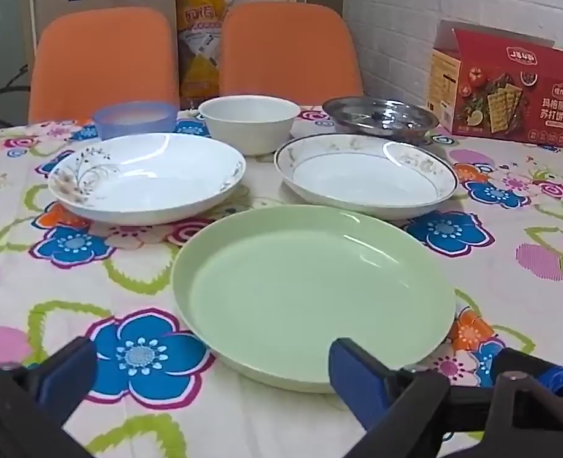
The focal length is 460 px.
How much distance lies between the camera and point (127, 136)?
1.489 ft

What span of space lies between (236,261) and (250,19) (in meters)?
0.893

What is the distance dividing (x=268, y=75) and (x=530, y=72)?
0.652 meters

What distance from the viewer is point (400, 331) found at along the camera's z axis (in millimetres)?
270

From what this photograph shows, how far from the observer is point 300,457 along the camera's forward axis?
19.1cm

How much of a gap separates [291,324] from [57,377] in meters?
0.182

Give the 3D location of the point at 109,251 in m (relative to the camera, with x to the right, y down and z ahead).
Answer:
(-0.128, 0.017, 0.324)

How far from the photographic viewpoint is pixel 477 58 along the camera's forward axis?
1.884 feet

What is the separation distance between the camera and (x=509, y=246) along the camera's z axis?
0.365m

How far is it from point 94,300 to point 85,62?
0.859 m

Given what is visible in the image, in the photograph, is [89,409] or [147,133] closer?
[89,409]

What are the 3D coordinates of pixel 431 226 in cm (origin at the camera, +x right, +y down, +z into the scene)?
(13.2, -0.2, 38.6)

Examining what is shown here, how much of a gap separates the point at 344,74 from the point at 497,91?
585 millimetres

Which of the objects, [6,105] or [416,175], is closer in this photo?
[416,175]

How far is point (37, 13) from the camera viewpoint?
1110 millimetres

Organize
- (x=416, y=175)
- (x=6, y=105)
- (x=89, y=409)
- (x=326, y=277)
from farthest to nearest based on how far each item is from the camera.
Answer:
(x=6, y=105) → (x=416, y=175) → (x=326, y=277) → (x=89, y=409)

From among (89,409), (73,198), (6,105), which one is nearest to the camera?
(89,409)

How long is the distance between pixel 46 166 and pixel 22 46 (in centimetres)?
118.6

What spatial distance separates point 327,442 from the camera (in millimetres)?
199

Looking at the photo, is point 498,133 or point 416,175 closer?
point 416,175

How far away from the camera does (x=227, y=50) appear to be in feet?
3.377

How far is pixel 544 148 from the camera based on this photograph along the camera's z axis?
2.021 ft

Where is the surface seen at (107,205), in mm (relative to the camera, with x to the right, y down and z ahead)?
(-150, -21, 377)
